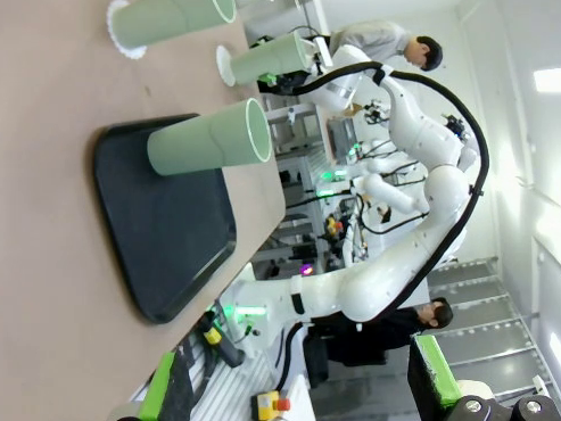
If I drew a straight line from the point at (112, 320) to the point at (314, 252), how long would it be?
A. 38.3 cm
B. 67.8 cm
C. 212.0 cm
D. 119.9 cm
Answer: C. 212.0 cm
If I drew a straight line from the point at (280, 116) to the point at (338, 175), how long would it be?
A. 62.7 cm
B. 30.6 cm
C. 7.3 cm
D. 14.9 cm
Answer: A. 62.7 cm
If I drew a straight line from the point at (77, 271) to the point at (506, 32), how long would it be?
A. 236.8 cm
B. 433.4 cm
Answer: B. 433.4 cm
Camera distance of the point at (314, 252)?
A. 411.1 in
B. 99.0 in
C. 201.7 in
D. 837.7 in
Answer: B. 99.0 in
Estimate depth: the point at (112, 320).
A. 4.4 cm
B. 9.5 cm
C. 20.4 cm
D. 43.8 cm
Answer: D. 43.8 cm
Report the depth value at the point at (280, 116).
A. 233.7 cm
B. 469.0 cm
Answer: A. 233.7 cm
